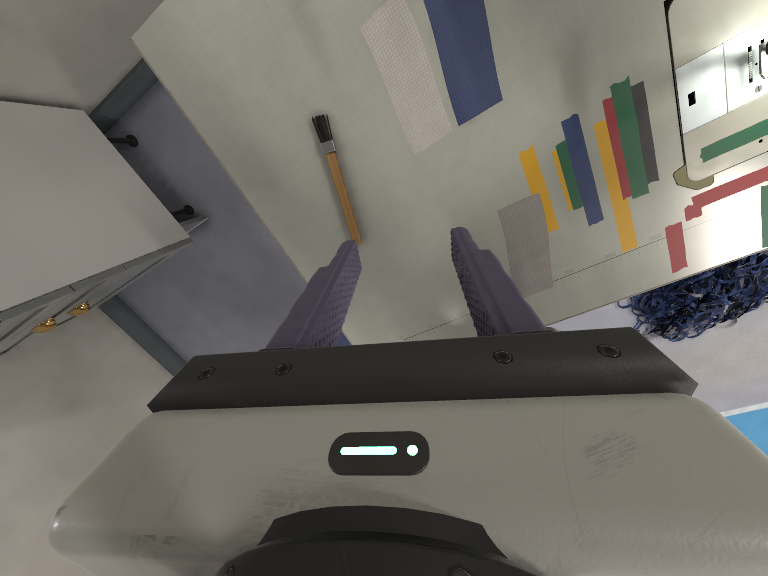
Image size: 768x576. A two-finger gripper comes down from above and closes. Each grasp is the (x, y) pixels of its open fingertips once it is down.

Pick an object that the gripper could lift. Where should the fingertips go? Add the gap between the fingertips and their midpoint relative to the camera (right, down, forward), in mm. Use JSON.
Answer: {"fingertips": [[328, 188], [354, 180]], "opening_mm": 34, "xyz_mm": [-53, -129, 347]}

